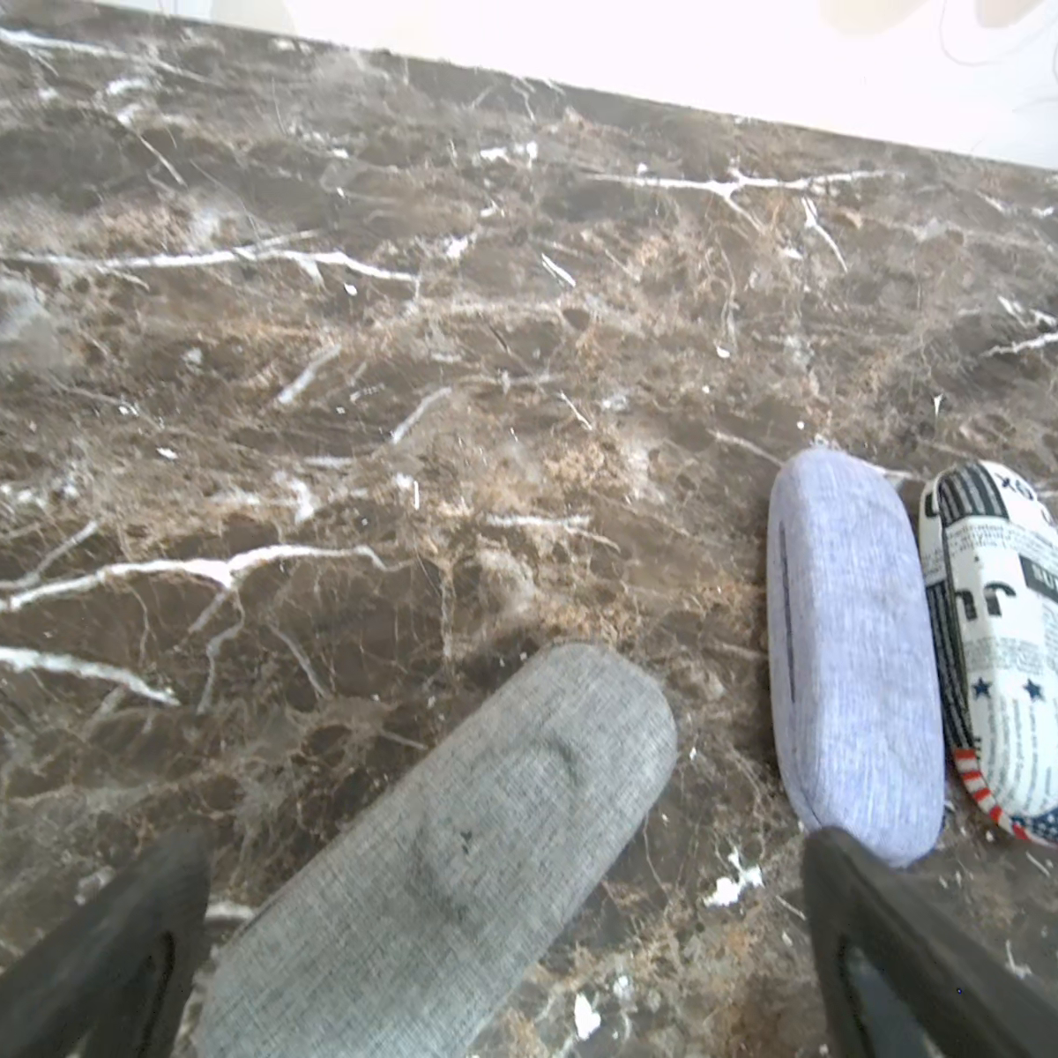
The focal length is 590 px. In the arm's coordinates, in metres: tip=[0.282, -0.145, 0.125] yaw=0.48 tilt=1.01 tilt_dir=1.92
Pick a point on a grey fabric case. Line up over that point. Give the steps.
Grey fabric case: at (460, 851)
Spot straight below the gripper: (441, 879)
Error right in the picture: about 0.006 m
Error up in the picture: about 0.007 m
Picture right, in the arm's axes = (cos(yaw), sin(yaw)) = (cos(0.48), sin(0.48)) = (0.887, 0.462)
Picture up, in the arm's axes = (-sin(yaw), cos(yaw)) = (-0.462, 0.887)
Move = error right * picture right + error up * picture up = 0.006 * (0.887, 0.462) + 0.007 * (-0.462, 0.887) = (0.002, 0.009) m
New position = tip + move = (0.282, -0.145) + (0.002, 0.009) = (0.284, -0.136) m
Length of the move = sqrt(0.002^2 + 0.009^2) = 0.009 m
Lined up to begin with (within 0.02 m)? 0.009 < 0.02, so yes
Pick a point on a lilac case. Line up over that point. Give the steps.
Lilac case: at (848, 642)
Spot straight below the gripper: (441, 879)
Error right in the picture: about 0.148 m
Error up in the picture: about 0.072 m
Picture right, in the arm's axes = (cos(yaw), sin(yaw)) = (cos(0.48), sin(0.48)) = (0.887, 0.462)
Picture up, in the arm's axes = (-sin(yaw), cos(yaw)) = (-0.462, 0.887)
Move = error right * picture right + error up * picture up = 0.148 * (0.887, 0.462) + 0.072 * (-0.462, 0.887) = (0.098, 0.132) m
New position = tip + move = (0.282, -0.145) + (0.098, 0.132) = (0.380, -0.013) m
Length of the move = sqrt(0.098^2 + 0.132^2) = 0.164 m
Lined up to begin with (within 0.02 m)? 0.164 >= 0.02, so no
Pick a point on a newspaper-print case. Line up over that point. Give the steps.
Newspaper-print case: at (1006, 642)
Spot straight below the gripper: (441, 879)
Error right in the picture: about 0.223 m
Error up in the picture: about 0.077 m
Picture right, in the arm's axes = (cos(yaw), sin(yaw)) = (cos(0.48), sin(0.48)) = (0.887, 0.462)
Picture up, in the arm's axes = (-sin(yaw), cos(yaw)) = (-0.462, 0.887)
Move = error right * picture right + error up * picture up = 0.223 * (0.887, 0.462) + 0.077 * (-0.462, 0.887) = (0.162, 0.171) m
New position = tip + move = (0.282, -0.145) + (0.162, 0.171) = (0.444, 0.026) m
Length of the move = sqrt(0.162^2 + 0.171^2) = 0.236 m
Lined up to begin with (within 0.02 m)? 0.236 >= 0.02, so no
